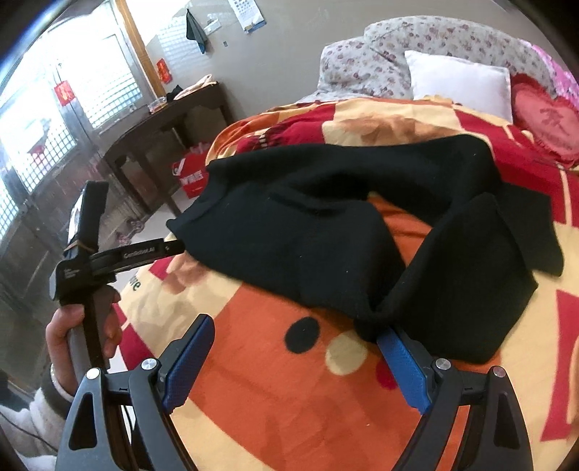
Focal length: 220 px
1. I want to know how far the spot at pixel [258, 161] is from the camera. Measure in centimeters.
approx. 31 centimeters
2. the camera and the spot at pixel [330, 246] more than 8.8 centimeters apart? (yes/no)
yes
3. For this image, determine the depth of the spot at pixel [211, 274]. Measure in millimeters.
approx. 263 millimeters
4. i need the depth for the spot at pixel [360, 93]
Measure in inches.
approx. 27 inches
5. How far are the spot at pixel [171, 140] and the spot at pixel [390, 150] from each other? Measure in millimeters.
approx. 2440 millimeters
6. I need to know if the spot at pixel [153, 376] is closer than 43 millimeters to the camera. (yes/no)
no
